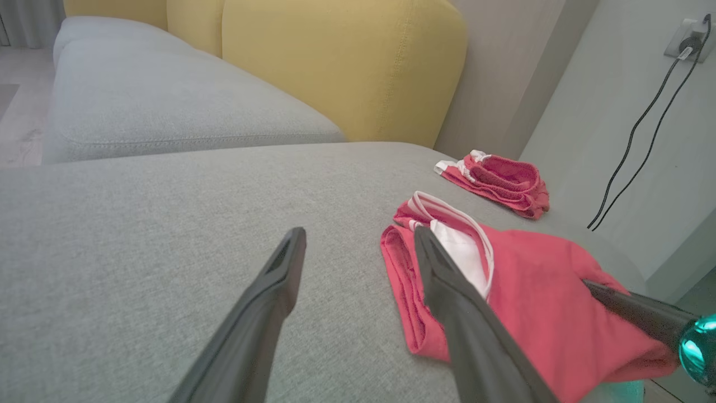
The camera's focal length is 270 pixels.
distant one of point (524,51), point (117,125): point (524,51)
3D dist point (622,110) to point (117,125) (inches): 47.7
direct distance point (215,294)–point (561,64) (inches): 42.0
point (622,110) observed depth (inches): 30.1
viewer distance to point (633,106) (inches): 29.3
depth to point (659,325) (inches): 7.7
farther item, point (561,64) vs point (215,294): point (561,64)
